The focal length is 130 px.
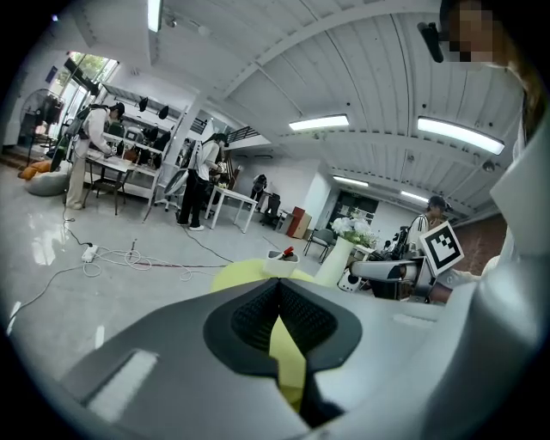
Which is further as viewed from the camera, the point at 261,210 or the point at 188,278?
the point at 261,210

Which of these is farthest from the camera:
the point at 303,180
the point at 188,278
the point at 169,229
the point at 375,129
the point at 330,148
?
the point at 303,180

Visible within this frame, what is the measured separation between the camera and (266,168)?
544.1 centimetres

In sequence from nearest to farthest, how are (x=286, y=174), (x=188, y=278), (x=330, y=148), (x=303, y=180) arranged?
(x=188, y=278) < (x=330, y=148) < (x=303, y=180) < (x=286, y=174)

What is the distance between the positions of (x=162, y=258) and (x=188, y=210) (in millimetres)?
1092

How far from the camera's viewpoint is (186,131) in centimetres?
219.5

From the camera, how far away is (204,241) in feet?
5.721

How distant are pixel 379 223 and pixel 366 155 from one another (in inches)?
106.19

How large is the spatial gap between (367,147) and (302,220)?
2.741 meters

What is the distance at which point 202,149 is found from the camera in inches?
64.41

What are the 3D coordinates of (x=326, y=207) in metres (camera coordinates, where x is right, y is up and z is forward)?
(1.991, 0.442, 5.059)

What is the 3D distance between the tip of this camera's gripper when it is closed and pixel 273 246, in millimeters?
2746

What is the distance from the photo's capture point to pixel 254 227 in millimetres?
3629

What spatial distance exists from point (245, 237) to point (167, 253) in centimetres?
157.2

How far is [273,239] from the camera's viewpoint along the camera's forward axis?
3244 mm

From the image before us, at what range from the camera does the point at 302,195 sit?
14.085 feet

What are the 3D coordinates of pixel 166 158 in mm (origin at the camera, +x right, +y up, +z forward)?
(-2379, 1284, 2139)

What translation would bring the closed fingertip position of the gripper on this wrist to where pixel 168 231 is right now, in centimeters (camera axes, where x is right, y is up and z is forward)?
(-152.8, -12.9, 138.3)

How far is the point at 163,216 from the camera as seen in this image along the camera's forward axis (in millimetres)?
1788

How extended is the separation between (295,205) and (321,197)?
4.064ft

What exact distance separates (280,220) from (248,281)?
3.767 m

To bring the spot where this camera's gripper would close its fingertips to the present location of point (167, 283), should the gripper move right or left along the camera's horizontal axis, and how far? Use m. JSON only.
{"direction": "left", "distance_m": 0.908}

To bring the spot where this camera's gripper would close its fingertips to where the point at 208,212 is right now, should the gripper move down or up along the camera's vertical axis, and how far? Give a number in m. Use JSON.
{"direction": "up", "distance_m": 0.177}

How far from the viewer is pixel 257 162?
5.866 meters

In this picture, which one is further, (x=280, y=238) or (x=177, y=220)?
(x=280, y=238)

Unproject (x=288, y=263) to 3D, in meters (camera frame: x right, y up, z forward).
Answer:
(0.039, -0.166, 0.465)

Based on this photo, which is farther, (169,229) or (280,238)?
(280,238)
